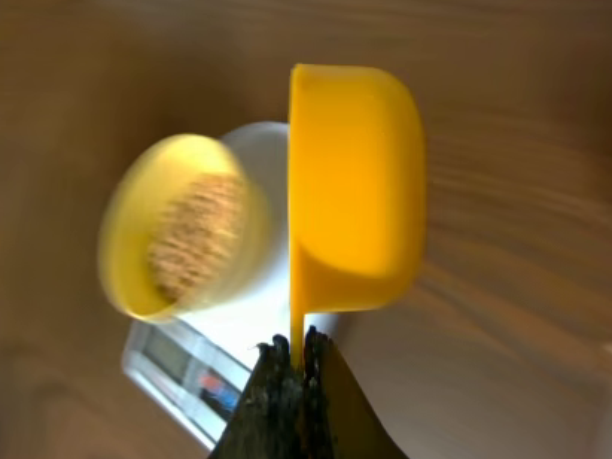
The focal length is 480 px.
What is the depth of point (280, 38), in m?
0.427
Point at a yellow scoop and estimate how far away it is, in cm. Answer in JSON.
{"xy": [355, 151], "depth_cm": 10.3}
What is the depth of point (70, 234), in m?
0.525
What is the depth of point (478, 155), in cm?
28.9
